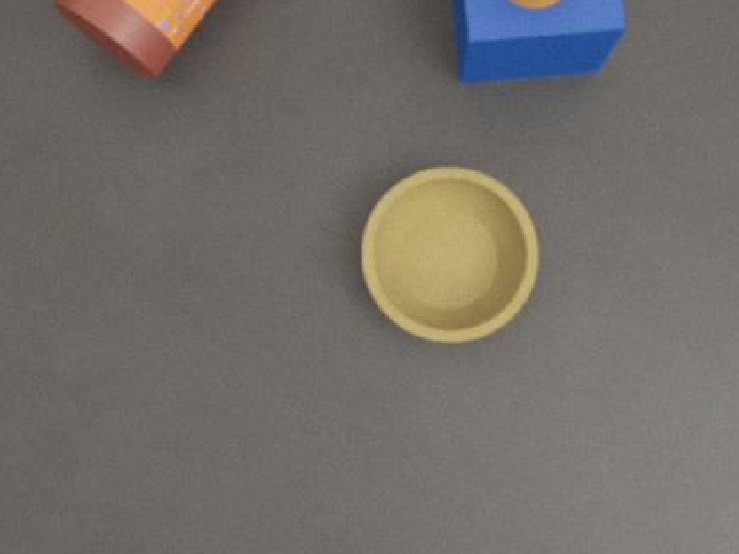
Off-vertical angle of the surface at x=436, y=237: 90 degrees
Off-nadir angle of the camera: 7 degrees
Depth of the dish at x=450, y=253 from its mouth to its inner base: 18 mm
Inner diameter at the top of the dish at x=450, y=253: 64 mm
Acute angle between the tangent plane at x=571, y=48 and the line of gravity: 0 degrees
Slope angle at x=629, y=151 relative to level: 0 degrees
